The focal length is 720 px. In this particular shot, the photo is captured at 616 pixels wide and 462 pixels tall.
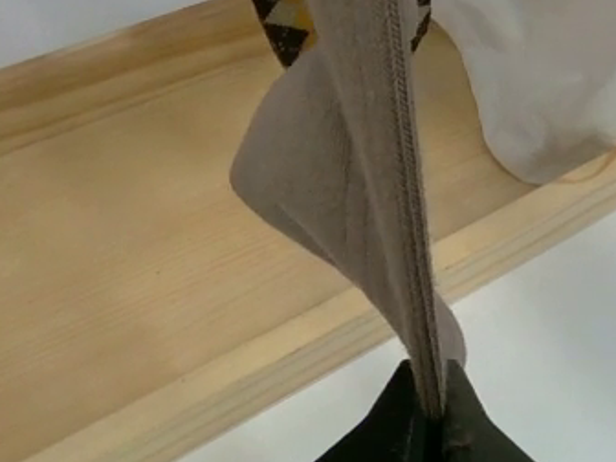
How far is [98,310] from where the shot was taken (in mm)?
404

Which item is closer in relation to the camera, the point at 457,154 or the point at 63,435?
the point at 63,435

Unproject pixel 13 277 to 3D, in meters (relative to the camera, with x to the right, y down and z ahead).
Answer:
(-0.158, 0.026, 0.417)

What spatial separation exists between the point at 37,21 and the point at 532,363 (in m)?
0.407

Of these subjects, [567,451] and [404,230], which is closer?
[404,230]

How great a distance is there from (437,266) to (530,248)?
3.08 inches

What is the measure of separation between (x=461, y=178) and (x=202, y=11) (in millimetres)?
190

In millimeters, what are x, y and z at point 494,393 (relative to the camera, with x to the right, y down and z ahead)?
(100, 88, 374)

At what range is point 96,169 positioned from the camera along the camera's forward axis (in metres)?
0.458

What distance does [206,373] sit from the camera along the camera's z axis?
0.333 m

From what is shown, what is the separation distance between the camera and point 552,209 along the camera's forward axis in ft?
1.267

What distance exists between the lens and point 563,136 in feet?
1.371

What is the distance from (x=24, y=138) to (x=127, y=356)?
0.160m

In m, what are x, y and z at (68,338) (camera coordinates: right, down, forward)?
(-0.124, 0.057, 0.396)

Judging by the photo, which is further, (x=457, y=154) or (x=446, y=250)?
(x=457, y=154)

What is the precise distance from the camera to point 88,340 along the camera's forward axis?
39.5 centimetres

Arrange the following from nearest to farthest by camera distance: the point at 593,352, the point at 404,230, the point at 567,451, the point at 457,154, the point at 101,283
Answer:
the point at 404,230 → the point at 567,451 → the point at 593,352 → the point at 101,283 → the point at 457,154

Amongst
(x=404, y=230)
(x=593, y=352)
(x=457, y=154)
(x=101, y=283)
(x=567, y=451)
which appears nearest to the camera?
(x=404, y=230)

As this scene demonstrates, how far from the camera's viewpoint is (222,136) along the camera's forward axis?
472mm

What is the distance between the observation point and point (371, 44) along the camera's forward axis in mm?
102

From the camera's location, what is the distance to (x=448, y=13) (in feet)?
1.671

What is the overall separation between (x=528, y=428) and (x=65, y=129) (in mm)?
330

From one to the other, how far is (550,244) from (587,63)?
10.9 cm
